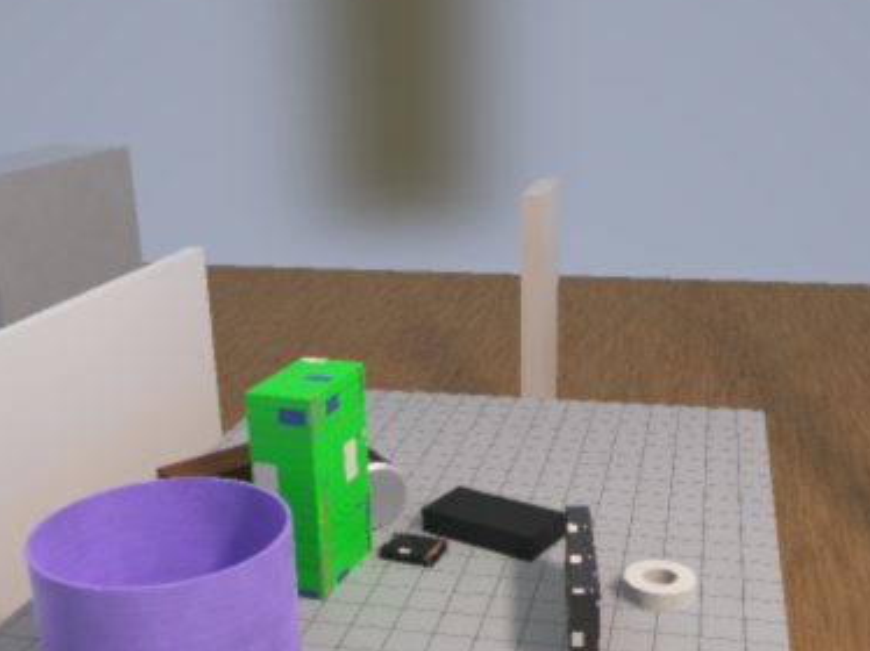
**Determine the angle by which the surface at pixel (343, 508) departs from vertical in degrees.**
0

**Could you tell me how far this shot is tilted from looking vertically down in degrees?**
75

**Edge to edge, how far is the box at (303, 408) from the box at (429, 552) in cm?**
1.5

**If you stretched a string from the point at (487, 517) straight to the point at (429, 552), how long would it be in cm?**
7.5

